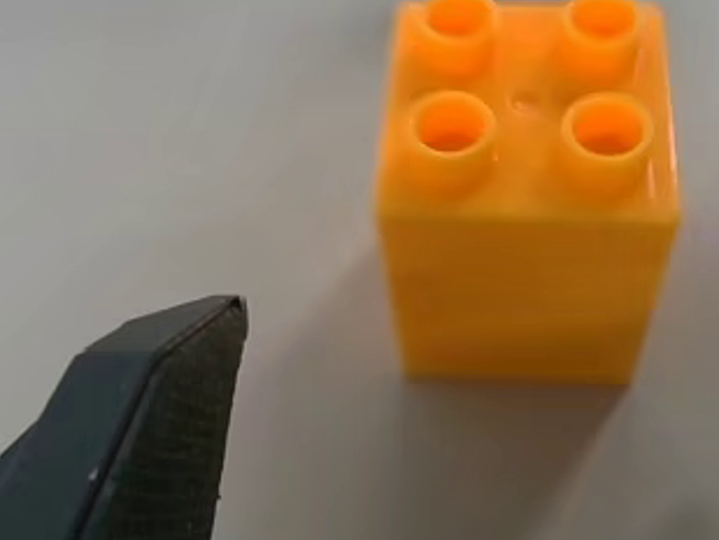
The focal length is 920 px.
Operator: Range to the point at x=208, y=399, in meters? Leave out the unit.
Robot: 0.089
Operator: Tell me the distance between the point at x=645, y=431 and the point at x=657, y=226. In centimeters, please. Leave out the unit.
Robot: 3.5
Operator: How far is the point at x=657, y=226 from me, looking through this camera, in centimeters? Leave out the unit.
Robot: 9.3
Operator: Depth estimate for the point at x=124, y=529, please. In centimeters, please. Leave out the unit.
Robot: 6.7
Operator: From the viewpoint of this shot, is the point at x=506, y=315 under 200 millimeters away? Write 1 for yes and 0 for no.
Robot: 1
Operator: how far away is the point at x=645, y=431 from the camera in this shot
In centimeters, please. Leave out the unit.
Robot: 11.6
